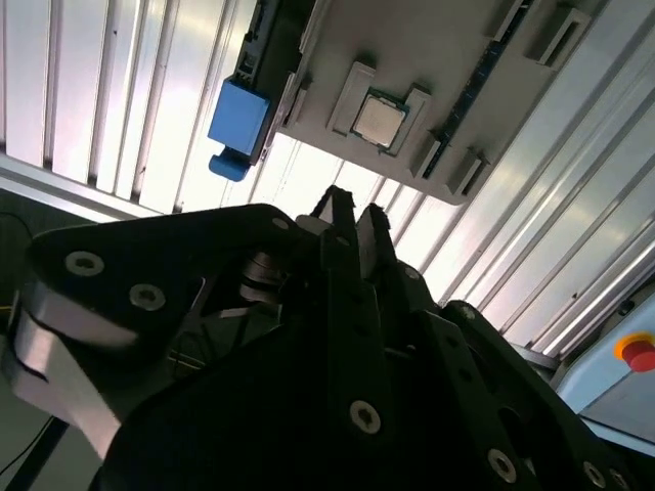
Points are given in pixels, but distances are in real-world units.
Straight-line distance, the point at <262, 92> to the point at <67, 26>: 9 inches.
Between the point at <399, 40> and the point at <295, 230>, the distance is 9 inches.
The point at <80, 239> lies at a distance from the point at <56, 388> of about 1 inch.
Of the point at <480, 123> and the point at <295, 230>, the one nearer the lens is the point at <295, 230>.
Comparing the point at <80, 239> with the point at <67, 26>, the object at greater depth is the point at <67, 26>.
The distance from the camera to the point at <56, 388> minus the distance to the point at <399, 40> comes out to -9 inches.
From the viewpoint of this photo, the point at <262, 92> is 7 inches away.
